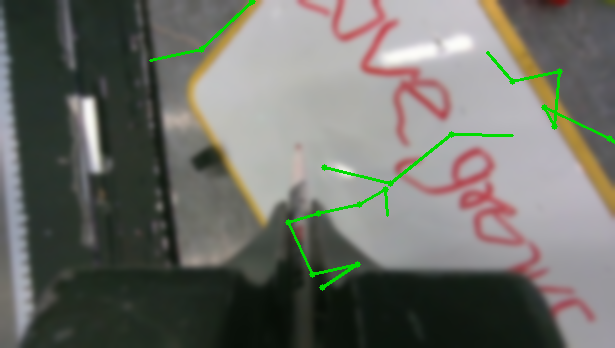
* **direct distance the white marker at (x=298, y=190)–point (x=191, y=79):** 16 cm.
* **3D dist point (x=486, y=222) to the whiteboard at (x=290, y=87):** 15 cm.
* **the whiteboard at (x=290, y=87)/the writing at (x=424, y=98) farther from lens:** The whiteboard.
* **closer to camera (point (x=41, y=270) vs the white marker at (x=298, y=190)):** The white marker at (x=298, y=190).
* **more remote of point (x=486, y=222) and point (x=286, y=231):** Point (x=486, y=222).
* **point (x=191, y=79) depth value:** 26 cm.
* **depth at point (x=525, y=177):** 16 cm.
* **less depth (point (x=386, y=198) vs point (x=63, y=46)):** Point (x=386, y=198).
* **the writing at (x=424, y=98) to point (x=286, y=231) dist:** 12 cm.
